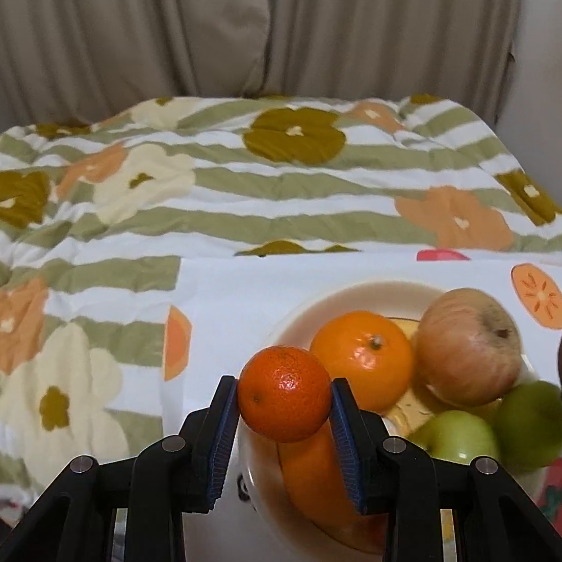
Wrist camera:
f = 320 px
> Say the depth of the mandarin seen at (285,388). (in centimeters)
10.3 centimeters
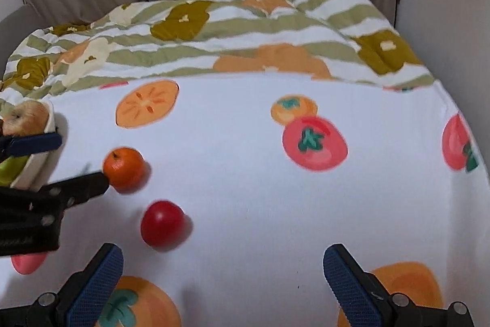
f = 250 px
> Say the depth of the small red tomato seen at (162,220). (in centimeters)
16.8 centimeters
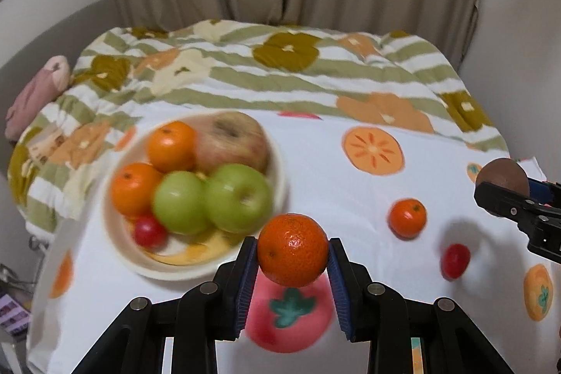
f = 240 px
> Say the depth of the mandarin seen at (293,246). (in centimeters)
10.3 centimeters
